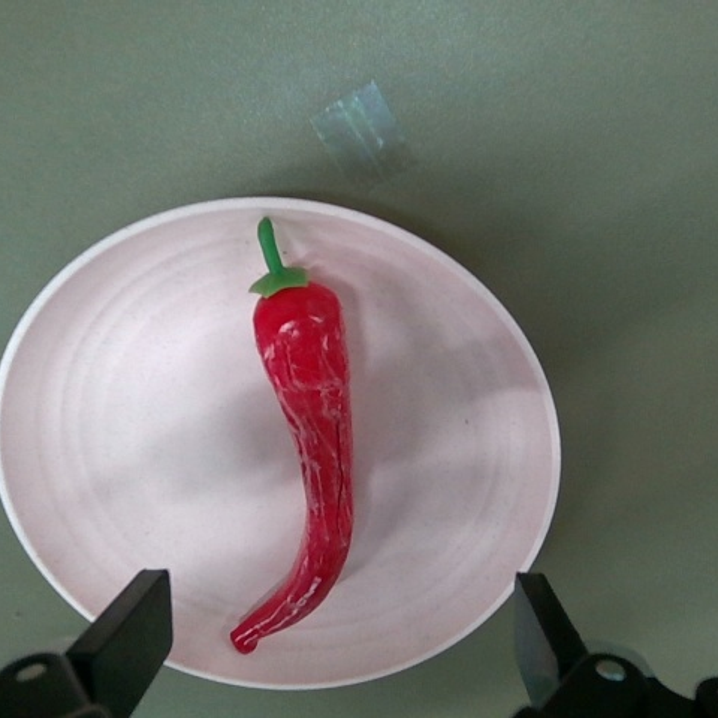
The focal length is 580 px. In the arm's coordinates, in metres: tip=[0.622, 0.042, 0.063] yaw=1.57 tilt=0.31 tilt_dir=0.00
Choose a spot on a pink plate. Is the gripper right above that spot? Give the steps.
Pink plate: pixel (124, 434)
Going straight down, the gripper lands at: (351, 497)
Gap right in the image: about -0.084 m
Gap up in the image: about 0.017 m
Image right, in the arm's axes = (cos(yaw), sin(yaw)) = (cos(1.57), sin(1.57)) = (0.001, 1.000)
Image up, in the arm's axes = (-sin(yaw), cos(yaw)) = (-1.000, 0.001)
Move = gap right * image right + gap up * image up = -0.084 * (0.001, 1.000) + 0.017 * (-1.000, 0.001) = (-0.017, -0.084) m
Target = tip + move = (0.622, 0.042) + (-0.017, -0.084) = (0.605, -0.042) m
Length of the move = sqrt((-0.017)^2 + (-0.084)^2) = 0.086 m
Lined up (within 0.02 m)? 0.086 >= 0.02, so no
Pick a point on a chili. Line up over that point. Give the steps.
Chili: pixel (307, 448)
Going straight down, the gripper lands at: (351, 497)
Gap right in the image: about -0.013 m
Gap up in the image: about 0.023 m
Image right, in the arm's axes = (cos(yaw), sin(yaw)) = (cos(1.57), sin(1.57)) = (0.001, 1.000)
Image up, in the arm's axes = (-sin(yaw), cos(yaw)) = (-1.000, 0.001)
Move = gap right * image right + gap up * image up = -0.013 * (0.001, 1.000) + 0.023 * (-1.000, 0.001) = (-0.023, -0.013) m
Target = tip + move = (0.622, 0.042) + (-0.023, -0.013) = (0.599, 0.029) m
Length of the move = sqrt((-0.023)^2 + (-0.013)^2) = 0.026 m
Lined up before the move (within 0.02 m)? 0.026 >= 0.02, so no
